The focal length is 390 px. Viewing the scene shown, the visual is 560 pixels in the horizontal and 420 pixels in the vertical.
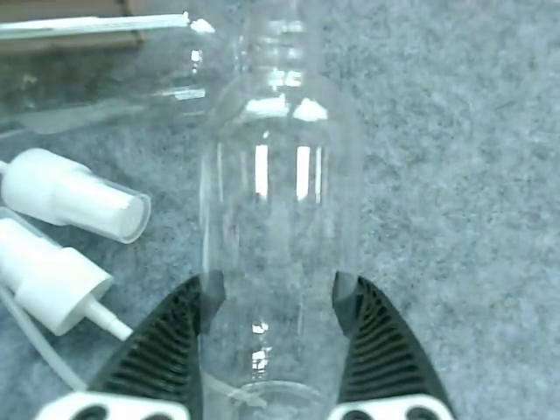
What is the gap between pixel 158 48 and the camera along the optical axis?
0.521 ft

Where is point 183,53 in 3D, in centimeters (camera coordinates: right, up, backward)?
(-4.3, 6.3, -15.9)

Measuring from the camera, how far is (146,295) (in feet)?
0.444

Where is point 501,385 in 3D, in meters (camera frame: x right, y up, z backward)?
(0.073, -0.061, -0.137)

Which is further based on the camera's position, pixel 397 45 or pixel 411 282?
pixel 397 45

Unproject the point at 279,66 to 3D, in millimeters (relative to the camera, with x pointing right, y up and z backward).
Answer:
(-4, 57, -156)

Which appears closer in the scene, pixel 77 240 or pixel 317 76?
pixel 77 240

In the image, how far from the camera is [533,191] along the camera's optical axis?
0.155m

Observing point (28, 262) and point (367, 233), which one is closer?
point (28, 262)

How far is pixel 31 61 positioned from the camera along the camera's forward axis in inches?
6.06

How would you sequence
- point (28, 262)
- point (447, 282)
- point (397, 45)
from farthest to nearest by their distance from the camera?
point (397, 45), point (447, 282), point (28, 262)

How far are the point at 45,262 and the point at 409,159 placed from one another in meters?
0.132

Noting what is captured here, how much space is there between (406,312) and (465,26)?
4.93 inches

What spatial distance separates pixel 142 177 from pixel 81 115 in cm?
3.4

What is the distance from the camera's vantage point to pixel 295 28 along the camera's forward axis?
0.164 meters

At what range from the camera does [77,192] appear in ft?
0.418

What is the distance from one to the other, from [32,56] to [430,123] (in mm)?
159

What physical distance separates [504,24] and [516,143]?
0.057 meters

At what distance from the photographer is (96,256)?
138 mm

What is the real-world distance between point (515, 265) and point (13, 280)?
0.172 m

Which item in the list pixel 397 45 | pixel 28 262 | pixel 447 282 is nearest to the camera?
pixel 28 262

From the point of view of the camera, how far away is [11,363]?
0.417ft

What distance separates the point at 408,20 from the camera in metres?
0.171
